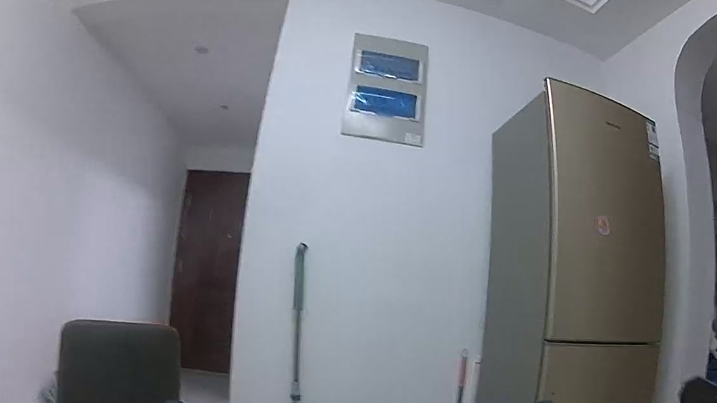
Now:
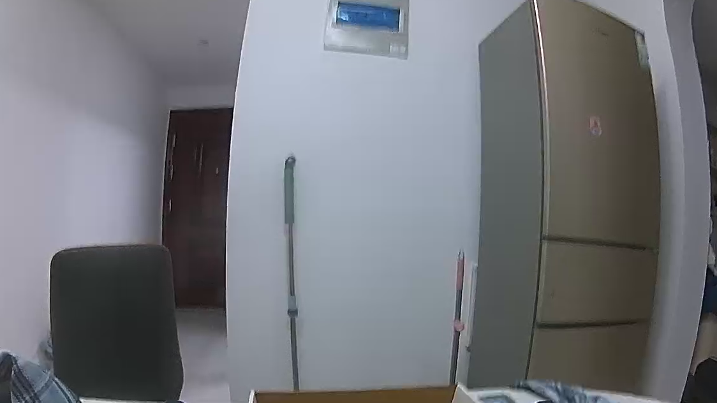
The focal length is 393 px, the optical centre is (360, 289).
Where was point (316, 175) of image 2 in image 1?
[327, 264]
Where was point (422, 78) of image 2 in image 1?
[436, 168]
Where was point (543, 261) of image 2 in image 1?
[545, 363]
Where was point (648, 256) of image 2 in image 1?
[650, 350]
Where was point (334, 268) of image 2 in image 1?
[339, 357]
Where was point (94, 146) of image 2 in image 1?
[111, 201]
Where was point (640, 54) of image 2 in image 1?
[650, 144]
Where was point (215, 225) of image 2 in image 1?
[225, 291]
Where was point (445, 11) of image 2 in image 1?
[461, 99]
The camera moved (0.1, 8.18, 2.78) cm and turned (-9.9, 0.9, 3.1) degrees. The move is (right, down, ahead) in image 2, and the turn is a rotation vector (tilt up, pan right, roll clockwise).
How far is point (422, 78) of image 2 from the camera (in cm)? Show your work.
In image 1: (436, 168)
Lens distortion: too large to triangulate
Depth: about 137.0 cm
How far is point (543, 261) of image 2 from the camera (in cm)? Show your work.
In image 1: (545, 363)
Lens distortion: too large to triangulate
Depth: about 102.1 cm
